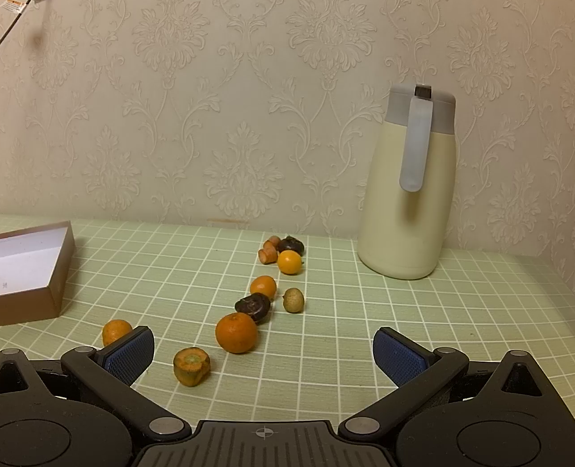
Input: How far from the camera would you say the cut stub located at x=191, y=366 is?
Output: 0.278 meters
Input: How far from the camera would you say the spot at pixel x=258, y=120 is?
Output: 0.527 meters
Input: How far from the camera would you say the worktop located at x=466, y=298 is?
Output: 0.435 meters
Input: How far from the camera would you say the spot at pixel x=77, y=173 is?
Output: 0.578 meters
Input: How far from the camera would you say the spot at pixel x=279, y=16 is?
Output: 0.451 meters
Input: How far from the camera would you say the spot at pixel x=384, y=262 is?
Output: 0.469 meters
